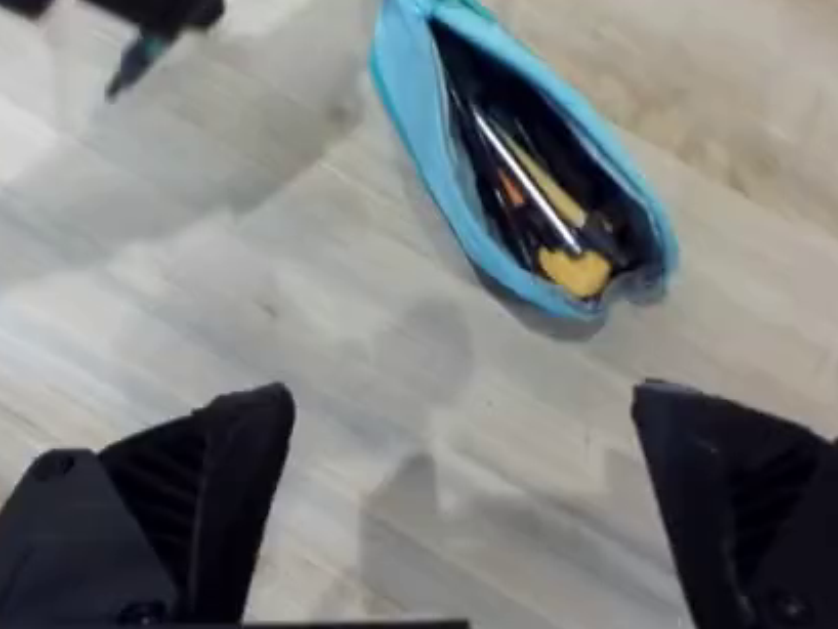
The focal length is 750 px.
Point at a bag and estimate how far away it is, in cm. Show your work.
Pixel: (552, 207)
Edge pixels: (437, 200), (584, 100)
Size in pixels = √((584 − 437)² + (200 − 100)²) = 178 px
Physical size ≈ 9.6 cm
Depth = focal length × physical size ÷ size in pixels = 750 × 9.6 ÷ 178 = 40.4 cm
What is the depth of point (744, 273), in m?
0.456
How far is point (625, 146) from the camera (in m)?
0.467
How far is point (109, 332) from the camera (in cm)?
44.7
